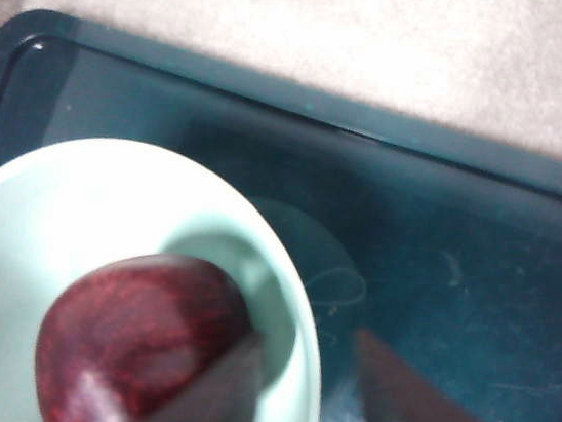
What's the distance to the tray at [464, 297] from the camera position? Round it.

15 cm

Along the approach axis only, how far from the fingertips to the bowl at [34, 245]? Round it.

3 cm

By how much, and which way, is the tray at [464, 297] off to the side of the gripper? Round it.

5 cm right

Compute the x-y correction (gripper frame, no approach) needed to point the gripper at the bowl at [34, 245]. Round it.

8 cm left / 2 cm up

Q: how far are the fingertips from the plum at [135, 349]? Round it.

4 cm

